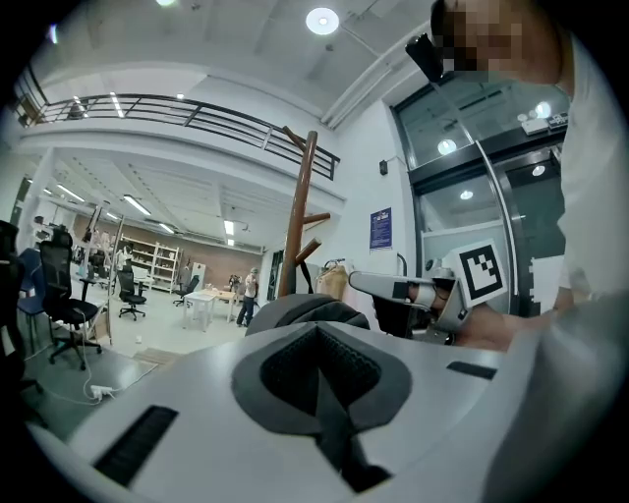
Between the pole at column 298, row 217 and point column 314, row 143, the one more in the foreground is the pole at column 298, row 217.
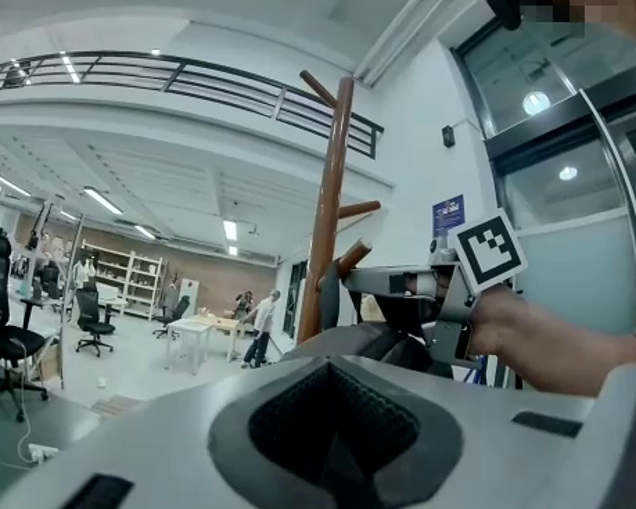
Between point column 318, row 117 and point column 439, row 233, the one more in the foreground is point column 439, row 233.
